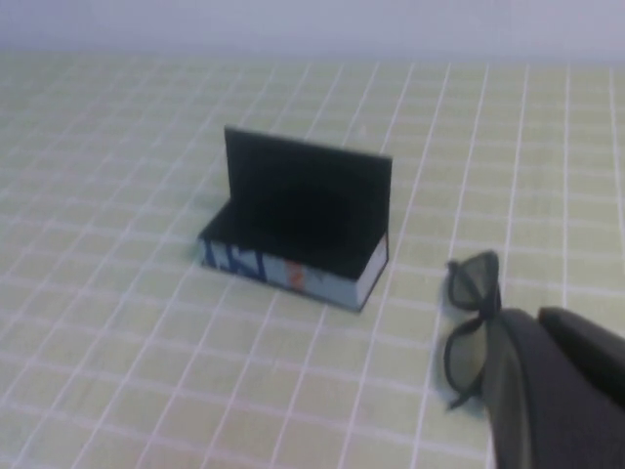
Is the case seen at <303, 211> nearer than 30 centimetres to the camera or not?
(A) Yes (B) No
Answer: (B) No
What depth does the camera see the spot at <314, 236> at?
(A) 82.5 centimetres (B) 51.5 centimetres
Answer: (B) 51.5 centimetres
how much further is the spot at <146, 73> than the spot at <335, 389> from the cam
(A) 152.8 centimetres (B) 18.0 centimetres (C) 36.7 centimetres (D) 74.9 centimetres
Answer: (C) 36.7 centimetres
